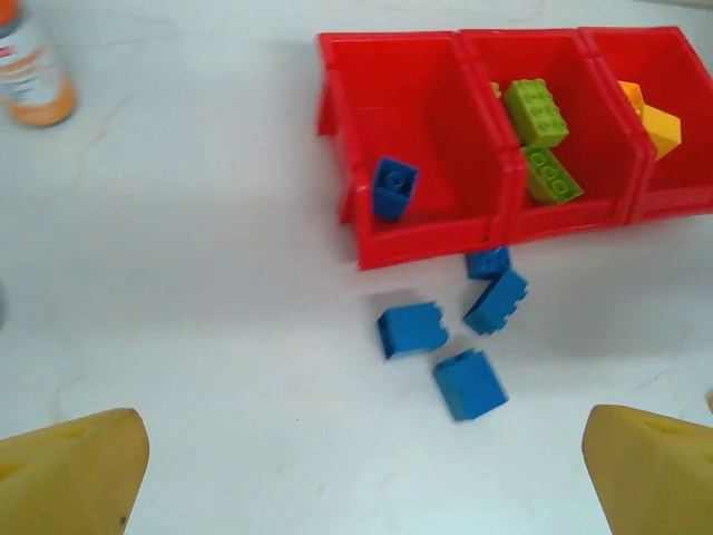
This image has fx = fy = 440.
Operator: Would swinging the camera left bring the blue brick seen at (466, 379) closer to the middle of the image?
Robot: no
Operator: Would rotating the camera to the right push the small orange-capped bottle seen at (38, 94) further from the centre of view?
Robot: yes
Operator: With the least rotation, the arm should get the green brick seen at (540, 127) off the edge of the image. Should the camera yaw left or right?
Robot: left
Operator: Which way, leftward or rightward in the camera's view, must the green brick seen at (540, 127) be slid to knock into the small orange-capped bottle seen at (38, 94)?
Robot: leftward
